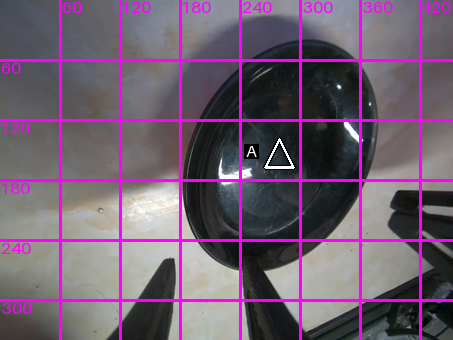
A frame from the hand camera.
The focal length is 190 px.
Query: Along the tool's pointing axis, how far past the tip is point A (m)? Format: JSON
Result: {"answer_m": 0.058}
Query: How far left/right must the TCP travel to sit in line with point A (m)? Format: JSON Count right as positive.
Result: {"right_m": 0.052}
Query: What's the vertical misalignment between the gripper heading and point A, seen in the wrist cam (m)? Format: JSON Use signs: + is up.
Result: {"up_m": 0.035}
